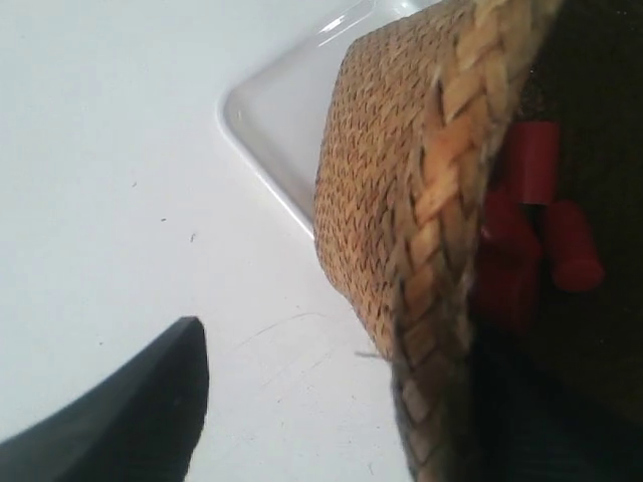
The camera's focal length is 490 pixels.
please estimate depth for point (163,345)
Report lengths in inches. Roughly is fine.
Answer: 4 in
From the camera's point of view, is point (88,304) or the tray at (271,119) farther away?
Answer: the tray at (271,119)
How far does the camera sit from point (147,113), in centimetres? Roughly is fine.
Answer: 35 cm
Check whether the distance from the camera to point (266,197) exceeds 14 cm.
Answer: yes
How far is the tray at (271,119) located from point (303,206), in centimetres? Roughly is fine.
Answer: 7 cm
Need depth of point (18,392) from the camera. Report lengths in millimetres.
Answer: 292 mm
